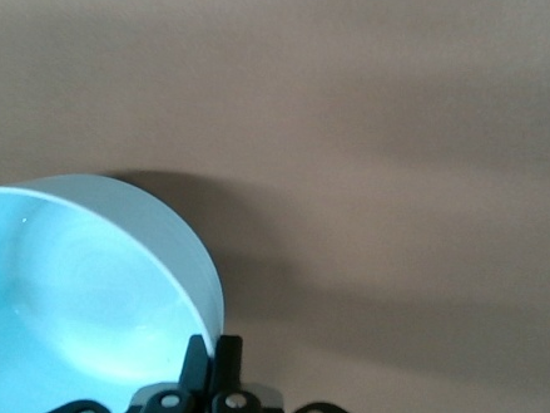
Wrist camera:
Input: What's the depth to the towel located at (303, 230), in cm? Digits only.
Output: not in this picture
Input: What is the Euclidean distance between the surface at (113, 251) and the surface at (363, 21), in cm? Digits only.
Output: 12.6
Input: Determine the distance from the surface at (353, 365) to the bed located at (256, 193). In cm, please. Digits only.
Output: can't see any bed
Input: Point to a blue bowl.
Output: (46, 300)
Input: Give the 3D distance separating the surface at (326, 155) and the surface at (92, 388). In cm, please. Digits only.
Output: 13.2
